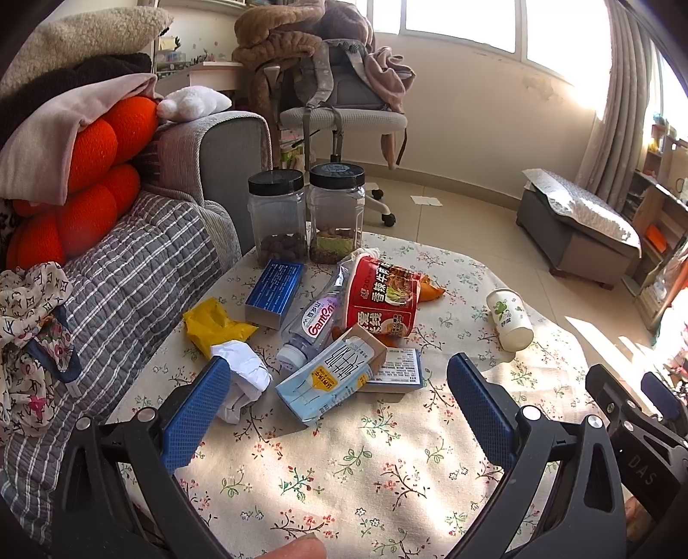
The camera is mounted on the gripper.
How far does the camera sit from the table at [387, 473]?
1) 20.6 cm 2) 11.8 cm
Answer: 1
Along the camera's optical axis, how much farther is point [211, 176] than point [382, 457]?
1) 17.3 cm 2) 11.0 cm 3) 27.1 cm 4) 7.1 cm
Answer: 1
Estimate depth: point [416, 87].
1) 62.8 cm 2) 31.3 cm 3) 126.2 cm
Answer: 3
How much distance separates the camera from point [373, 395]?
1) 13.2 cm 2) 28.4 cm
Answer: 2
